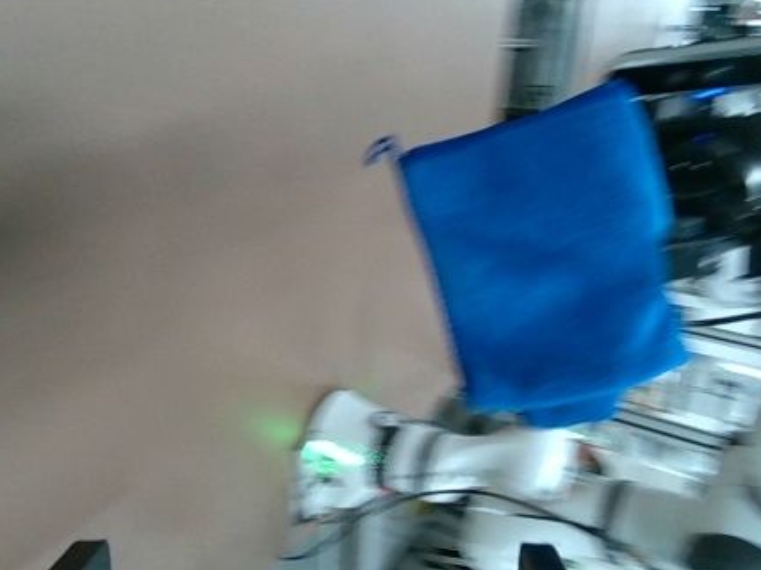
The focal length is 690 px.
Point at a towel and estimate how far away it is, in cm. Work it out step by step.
Location: (548, 253)
Endpoints: (515, 120), (604, 418)
Size in pixels = sqrt((604 - 515)**2 + (418 - 120)**2) = 311 px
Actual size ~ 12.7 cm
Distance from the camera = focal length * actual size / size in pixels = 690 * 12.7 / 311 = 28.2 cm
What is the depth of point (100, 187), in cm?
66.4
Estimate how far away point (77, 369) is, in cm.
68.9
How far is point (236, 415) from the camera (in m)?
0.96
